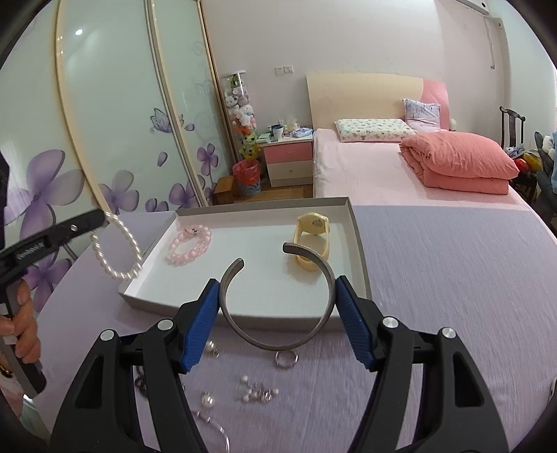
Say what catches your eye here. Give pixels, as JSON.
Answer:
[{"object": "pink bead bracelet", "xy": [190, 244]}, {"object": "grey open metal cuff bangle", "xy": [275, 343]}, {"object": "silver ring", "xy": [286, 359]}, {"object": "cream yellow watch-like band", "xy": [312, 240]}, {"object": "thin silver hoop bangle", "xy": [218, 430]}]

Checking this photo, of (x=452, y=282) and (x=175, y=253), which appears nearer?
(x=452, y=282)

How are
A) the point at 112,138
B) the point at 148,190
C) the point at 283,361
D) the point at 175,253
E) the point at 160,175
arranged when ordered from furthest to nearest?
the point at 160,175
the point at 148,190
the point at 112,138
the point at 175,253
the point at 283,361

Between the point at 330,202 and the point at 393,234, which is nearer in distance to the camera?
the point at 393,234

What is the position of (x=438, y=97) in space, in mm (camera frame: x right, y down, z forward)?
(1598, -1287, 1385)

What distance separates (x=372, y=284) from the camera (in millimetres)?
231

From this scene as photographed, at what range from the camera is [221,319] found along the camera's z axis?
210 mm

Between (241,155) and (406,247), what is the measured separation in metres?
2.15

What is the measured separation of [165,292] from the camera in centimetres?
26.7

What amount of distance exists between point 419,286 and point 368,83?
6.665 ft

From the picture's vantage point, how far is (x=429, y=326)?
0.17 m

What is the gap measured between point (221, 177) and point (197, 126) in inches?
21.74

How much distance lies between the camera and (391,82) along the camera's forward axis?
1.47m

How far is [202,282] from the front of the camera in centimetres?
27.5

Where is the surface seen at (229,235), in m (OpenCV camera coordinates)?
(-0.080, 0.015, 0.351)

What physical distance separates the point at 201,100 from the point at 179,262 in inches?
69.58

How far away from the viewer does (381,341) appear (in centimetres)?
6.3

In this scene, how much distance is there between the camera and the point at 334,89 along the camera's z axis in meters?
1.64
